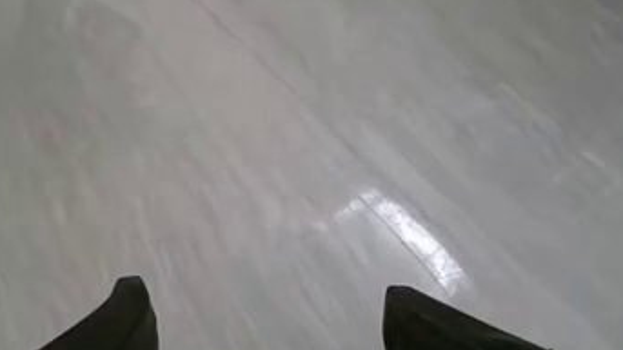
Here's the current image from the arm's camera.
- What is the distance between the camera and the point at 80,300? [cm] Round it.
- Approximately 19 cm.
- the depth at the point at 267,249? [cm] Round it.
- 19 cm from the camera.
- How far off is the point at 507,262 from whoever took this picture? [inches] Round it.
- About 7 in from the camera.
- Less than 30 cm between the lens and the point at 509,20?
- yep
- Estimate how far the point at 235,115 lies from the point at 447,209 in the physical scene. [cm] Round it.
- 8 cm or so.
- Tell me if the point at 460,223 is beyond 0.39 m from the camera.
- nope
